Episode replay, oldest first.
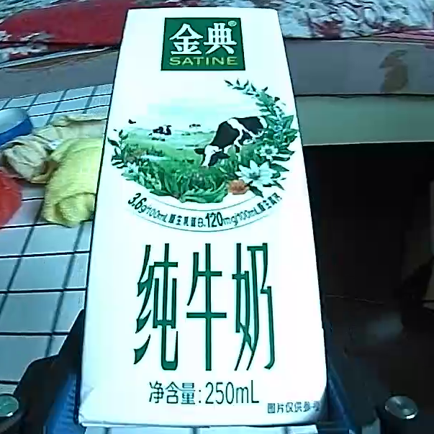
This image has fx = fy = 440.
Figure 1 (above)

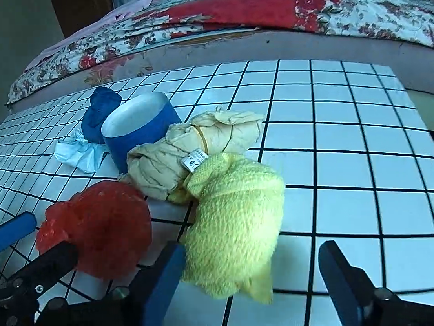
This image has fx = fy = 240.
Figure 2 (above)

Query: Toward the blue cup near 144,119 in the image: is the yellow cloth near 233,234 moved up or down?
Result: Up
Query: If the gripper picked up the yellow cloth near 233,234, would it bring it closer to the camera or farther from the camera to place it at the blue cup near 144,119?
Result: Farther
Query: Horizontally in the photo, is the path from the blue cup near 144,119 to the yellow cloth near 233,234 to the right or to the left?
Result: Right
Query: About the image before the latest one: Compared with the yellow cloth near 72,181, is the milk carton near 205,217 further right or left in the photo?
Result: Right
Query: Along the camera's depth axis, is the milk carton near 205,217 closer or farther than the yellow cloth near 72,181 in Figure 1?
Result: Closer
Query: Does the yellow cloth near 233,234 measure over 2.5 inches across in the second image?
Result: No
